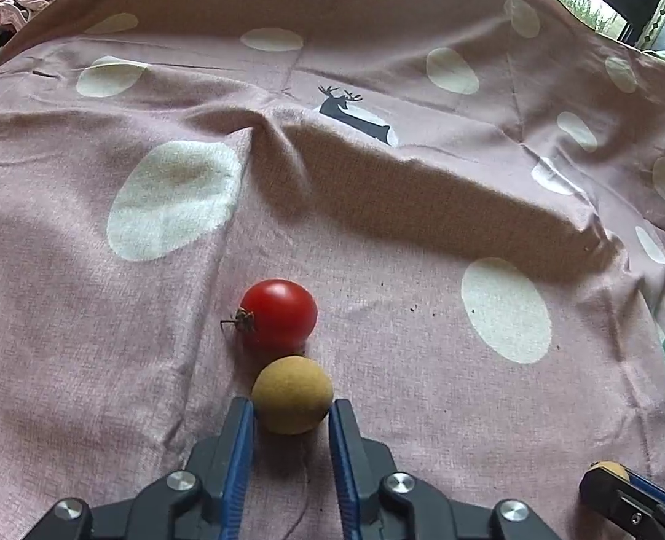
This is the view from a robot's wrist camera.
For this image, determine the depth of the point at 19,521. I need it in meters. 0.063 m
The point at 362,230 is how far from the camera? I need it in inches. 7.8 in
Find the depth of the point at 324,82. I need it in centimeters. 31.1 cm
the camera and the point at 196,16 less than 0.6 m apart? Yes
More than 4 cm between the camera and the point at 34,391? Yes
